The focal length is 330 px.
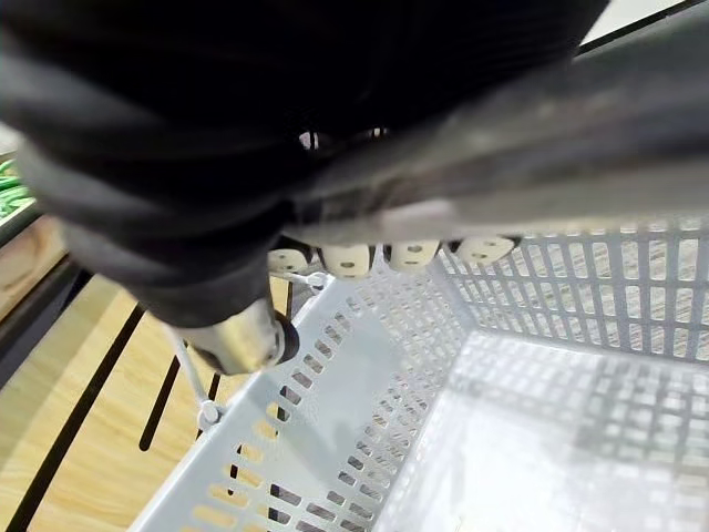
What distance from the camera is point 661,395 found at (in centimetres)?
24.5

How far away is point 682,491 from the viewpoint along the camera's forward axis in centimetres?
20.9

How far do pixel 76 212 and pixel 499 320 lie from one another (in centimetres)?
34.8

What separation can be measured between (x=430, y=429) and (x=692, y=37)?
32.8cm

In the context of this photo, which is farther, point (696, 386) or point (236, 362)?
point (696, 386)

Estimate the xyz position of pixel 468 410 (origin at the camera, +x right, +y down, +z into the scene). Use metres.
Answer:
(0.113, 0.122, 0.311)

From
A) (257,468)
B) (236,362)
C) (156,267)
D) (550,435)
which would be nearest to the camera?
(156,267)

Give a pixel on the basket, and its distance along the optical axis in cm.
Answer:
(332,378), 24.3 cm

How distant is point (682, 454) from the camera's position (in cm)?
22.0

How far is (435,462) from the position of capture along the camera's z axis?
0.294m

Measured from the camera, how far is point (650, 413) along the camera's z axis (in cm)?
24.2

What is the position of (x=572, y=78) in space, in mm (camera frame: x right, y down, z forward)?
(32, -28, 46)

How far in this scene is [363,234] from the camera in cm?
7.1

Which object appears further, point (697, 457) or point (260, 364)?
point (697, 457)

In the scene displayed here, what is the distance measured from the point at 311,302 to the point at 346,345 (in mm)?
47

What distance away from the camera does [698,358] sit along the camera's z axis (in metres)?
0.240

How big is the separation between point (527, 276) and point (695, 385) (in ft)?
0.444

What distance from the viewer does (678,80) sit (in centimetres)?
4.0
